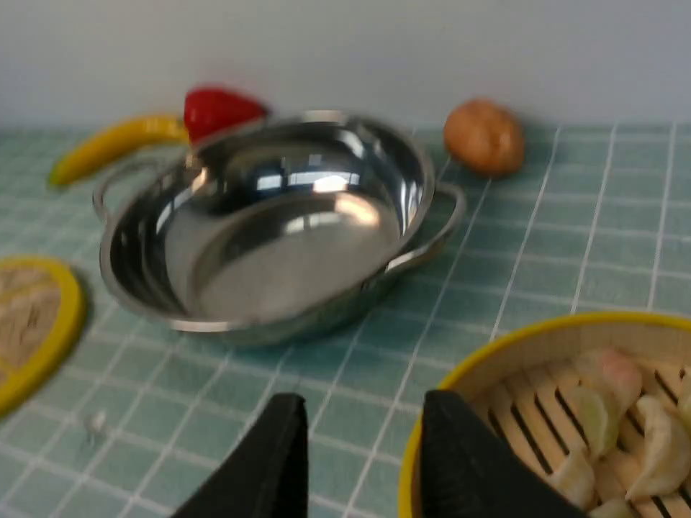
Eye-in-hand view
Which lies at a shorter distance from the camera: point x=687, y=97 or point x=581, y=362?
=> Point x=581, y=362, by the look of it.
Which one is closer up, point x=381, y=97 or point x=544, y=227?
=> Point x=544, y=227 sits closer.
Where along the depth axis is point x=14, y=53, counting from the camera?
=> About 795 millimetres from the camera.
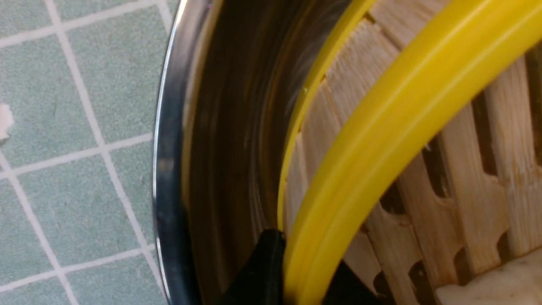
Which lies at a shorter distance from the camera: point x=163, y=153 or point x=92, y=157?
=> Point x=163, y=153, by the look of it.
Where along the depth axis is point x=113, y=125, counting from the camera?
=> About 161 millimetres from the camera.
